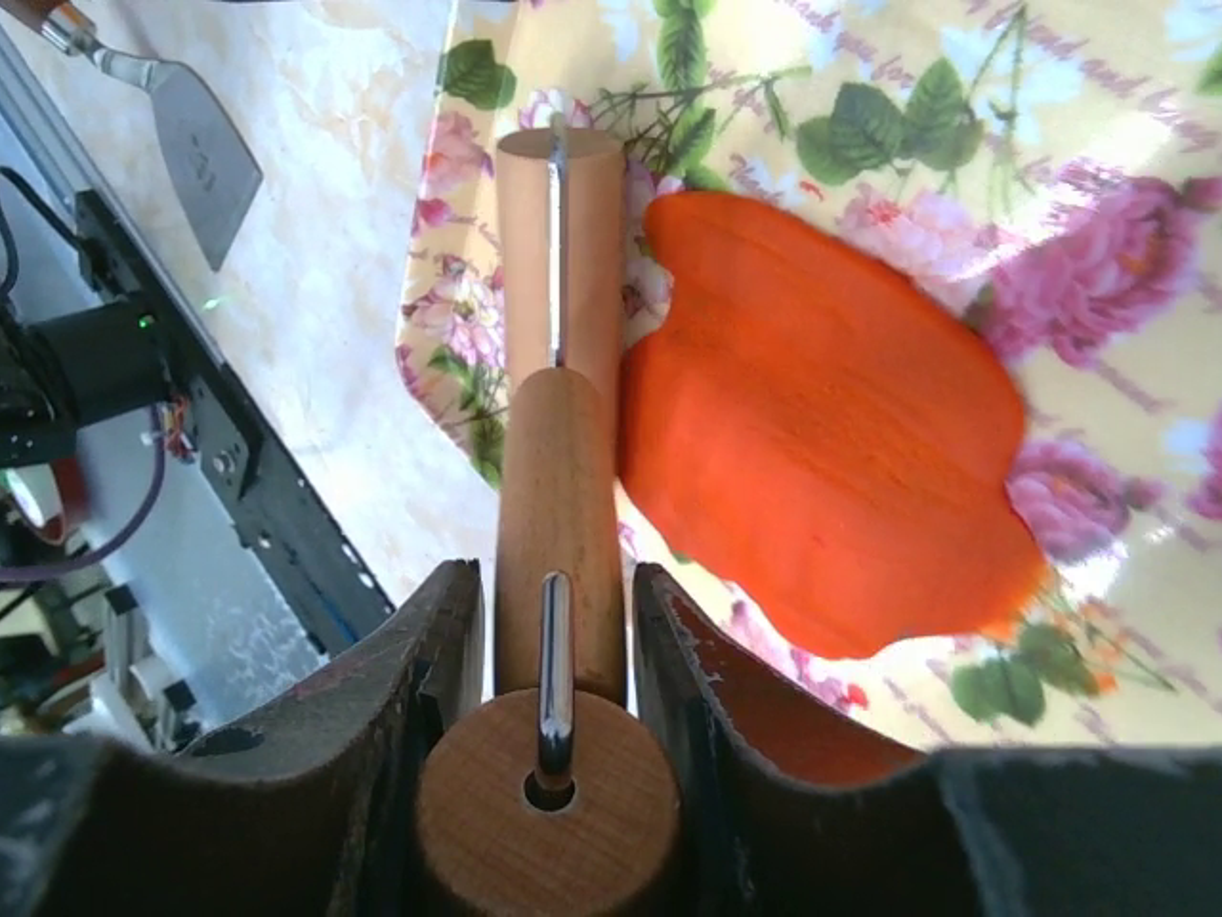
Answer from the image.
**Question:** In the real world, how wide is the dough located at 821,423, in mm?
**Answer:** Somewhere near 107 millimeters.

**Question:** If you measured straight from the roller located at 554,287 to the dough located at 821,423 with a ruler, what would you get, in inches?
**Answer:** Approximately 3 inches.

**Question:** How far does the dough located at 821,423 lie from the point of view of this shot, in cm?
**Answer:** It's roughly 19 centimeters from the lens.

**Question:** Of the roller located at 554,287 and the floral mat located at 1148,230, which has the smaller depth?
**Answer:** Should be the floral mat.

